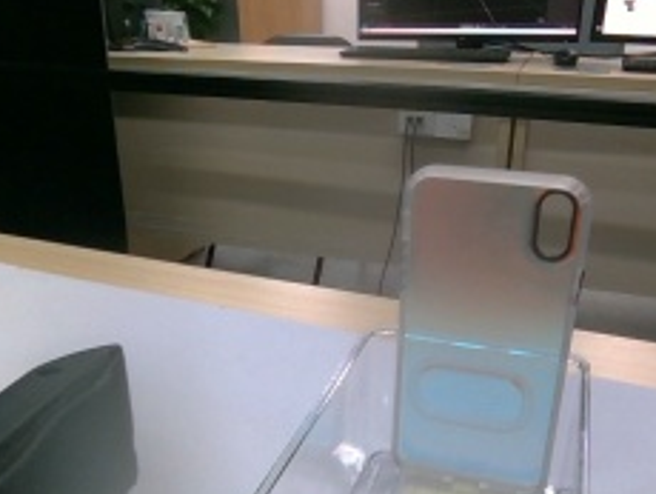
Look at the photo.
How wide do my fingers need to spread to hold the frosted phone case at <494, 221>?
71 mm

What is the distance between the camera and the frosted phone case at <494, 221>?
249 mm

